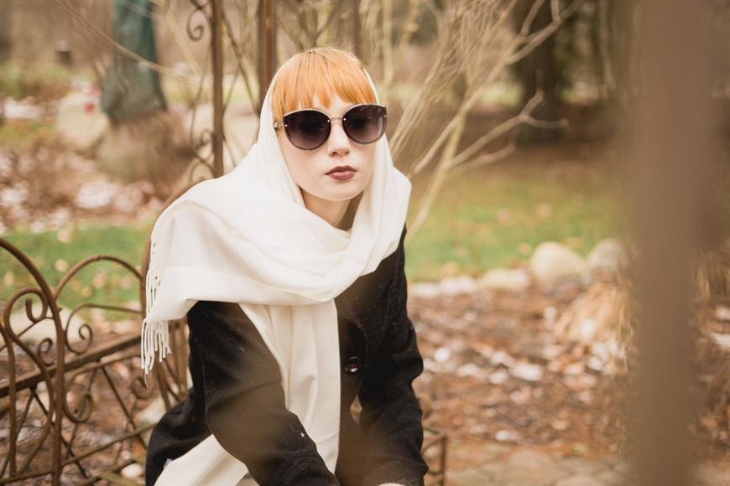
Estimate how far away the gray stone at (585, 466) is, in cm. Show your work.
Edge pixels: (563, 466), (609, 467)
Real size ≈ 21.3 cm
Apparent size = √((609 − 563)² + (467 − 466)²) = 46 px
Focal length ≈ 700 px
Depth = focal length × real size / apparent size = 700 × 21.3 / 46 = 324.1 cm
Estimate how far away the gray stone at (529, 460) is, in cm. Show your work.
Edge pixels: (507, 457), (552, 461)
Real size ≈ 21.5 cm
Apparent size = √((552 − 507)² + (461 − 457)²) = 45 px
Depth = focal length × real size / apparent size = 700 × 21.5 / 45 = 334.4 cm
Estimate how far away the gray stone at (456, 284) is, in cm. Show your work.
Edge pixels: (439, 287), (477, 282)
Real size ≈ 35.0 cm
Apparent size = √((477 − 439)² + (287 − 282)²) = 38 px
Depth = focal length × real size / apparent size = 700 × 35.0 / 38 = 644.7 cm
